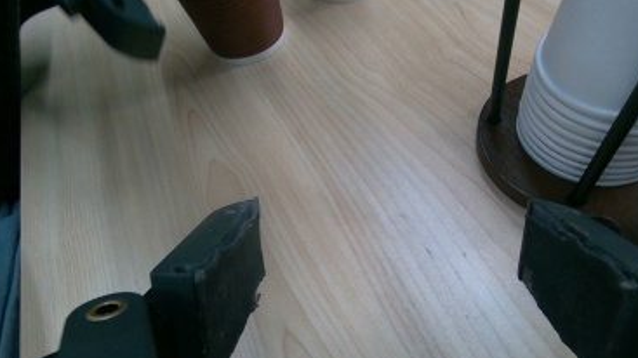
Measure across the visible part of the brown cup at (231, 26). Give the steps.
Actual span ≈ 6.4 cm
Edges: (197, 26), (282, 26)
Apparent span = 282 - 197 = 85 px
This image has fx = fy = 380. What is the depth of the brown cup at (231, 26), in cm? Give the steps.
Depth = focal length × actual span / apparent span = 380 × 6.4 / 85 = 28.6 cm
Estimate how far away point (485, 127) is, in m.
0.22
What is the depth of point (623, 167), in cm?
17.1
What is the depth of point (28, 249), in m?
0.23
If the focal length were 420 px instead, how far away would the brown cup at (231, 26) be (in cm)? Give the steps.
Depth = focal length × actual span / apparent span = 420 × 6.4 / 85 = 31.6 cm
